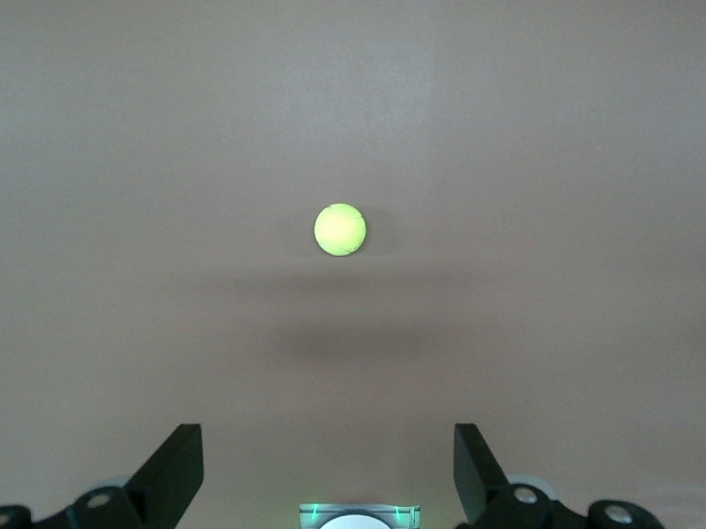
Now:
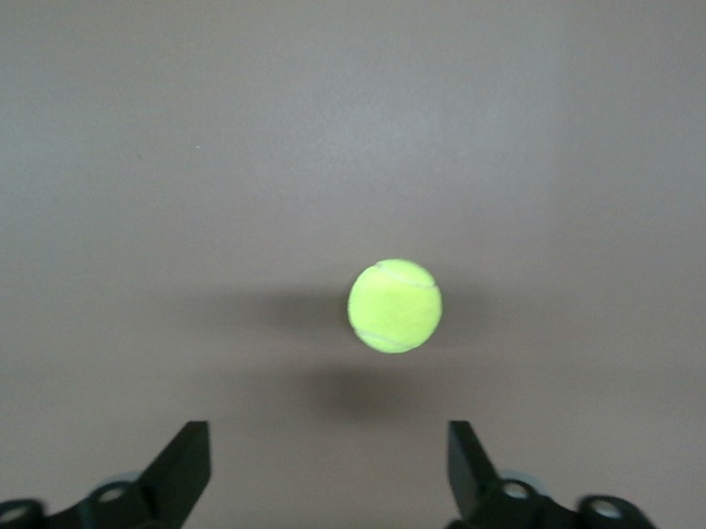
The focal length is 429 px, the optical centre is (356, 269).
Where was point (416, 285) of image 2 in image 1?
[351, 217]
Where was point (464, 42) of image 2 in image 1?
[375, 77]
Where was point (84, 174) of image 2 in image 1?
[159, 162]
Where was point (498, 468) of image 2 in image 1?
[408, 325]
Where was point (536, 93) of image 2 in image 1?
[418, 105]
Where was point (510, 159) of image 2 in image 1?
[405, 144]
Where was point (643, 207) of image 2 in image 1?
[483, 169]
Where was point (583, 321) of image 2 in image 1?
[452, 237]
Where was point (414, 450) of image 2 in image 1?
[359, 316]
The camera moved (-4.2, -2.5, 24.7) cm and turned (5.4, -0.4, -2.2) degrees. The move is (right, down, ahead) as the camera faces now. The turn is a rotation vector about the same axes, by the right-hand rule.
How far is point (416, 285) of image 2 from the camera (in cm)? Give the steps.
In image 1: (351, 217)
Lens distortion: small
Without the rotation = (351, 217) rotated by (-5.4, 0.4, 2.2) degrees = (355, 258)
Shift in x = 355 − 416 = -61 px
Pixels from centre = 355 − 356 = -1 px
Depth = (focal length × move right − pixels from centre × move ahead) ÷ shift = (429 × (-4.2) − (-1) × 24.7) ÷ (-61) = (-1801.8 − (-24.7)) ÷ (-61) = -1777.1 ÷ (-61) = 29.1 cm
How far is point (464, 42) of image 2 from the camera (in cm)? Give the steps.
In image 1: (375, 77)
Lens distortion: small
Without the rotation = (375, 77) rotated by (-5.4, 0.4, 2.2) degrees = (384, 125)
Shift in y = 125 − 42 = 83 px
Pixels from centre = 125 − 269 = -144 px
Depth = (focal length × move down − pixels from centre × move ahead) ÷ shift = (429 × (-2.5) − (-144) × 24.7) ÷ 83 = (-1072.5 − (-3556.8)) ÷ 83 = 2484.3 ÷ 83 = 29.9 cm
